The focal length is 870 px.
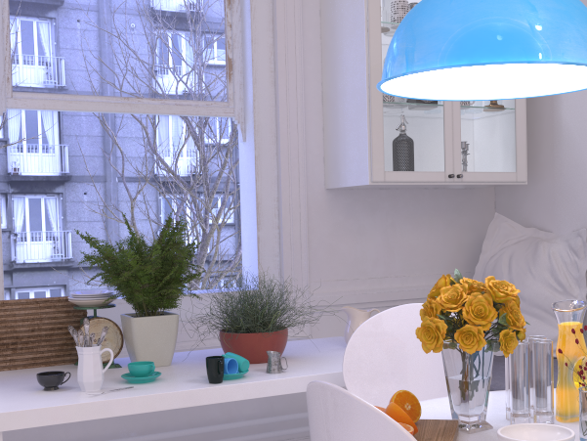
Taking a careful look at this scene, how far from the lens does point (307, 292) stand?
377 cm

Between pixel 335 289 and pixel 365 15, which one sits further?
pixel 335 289

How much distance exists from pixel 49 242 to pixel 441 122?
389 centimetres

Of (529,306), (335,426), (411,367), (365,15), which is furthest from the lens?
(529,306)

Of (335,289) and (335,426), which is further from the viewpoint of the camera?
(335,289)

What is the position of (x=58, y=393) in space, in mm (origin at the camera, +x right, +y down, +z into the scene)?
(-673, 497, 2519)

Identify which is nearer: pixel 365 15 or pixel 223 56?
pixel 365 15

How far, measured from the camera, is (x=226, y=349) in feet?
9.64

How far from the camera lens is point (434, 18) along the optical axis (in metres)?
1.90

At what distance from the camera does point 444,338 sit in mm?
1839

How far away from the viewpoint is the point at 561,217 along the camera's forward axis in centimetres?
381

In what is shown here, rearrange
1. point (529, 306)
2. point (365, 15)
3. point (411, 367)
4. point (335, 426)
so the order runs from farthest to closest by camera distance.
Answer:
point (529, 306), point (365, 15), point (411, 367), point (335, 426)

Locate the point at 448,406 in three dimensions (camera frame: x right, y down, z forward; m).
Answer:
(0.38, 0.46, 2.10)

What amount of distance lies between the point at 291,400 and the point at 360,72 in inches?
56.1

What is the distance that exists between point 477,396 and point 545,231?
223 cm

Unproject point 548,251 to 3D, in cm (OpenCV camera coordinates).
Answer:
(113, 14, 378)

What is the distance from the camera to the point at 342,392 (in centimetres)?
129

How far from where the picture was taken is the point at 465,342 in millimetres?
1767

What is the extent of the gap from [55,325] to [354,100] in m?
1.47

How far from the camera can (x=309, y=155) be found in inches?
150

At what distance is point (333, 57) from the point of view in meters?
3.73

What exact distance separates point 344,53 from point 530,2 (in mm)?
1847

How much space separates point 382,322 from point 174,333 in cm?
76
